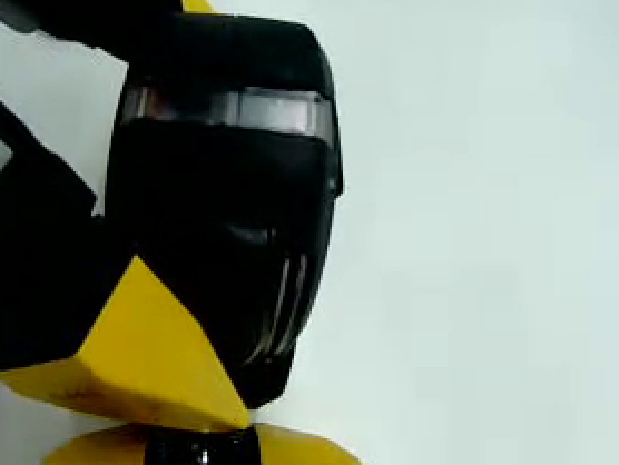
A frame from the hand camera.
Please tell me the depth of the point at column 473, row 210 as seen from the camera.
18.6 cm
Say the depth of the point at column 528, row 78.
24.7 cm
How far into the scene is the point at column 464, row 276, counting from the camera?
16.9 cm
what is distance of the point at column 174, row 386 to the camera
6.7 cm
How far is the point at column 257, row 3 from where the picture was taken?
23.5 cm
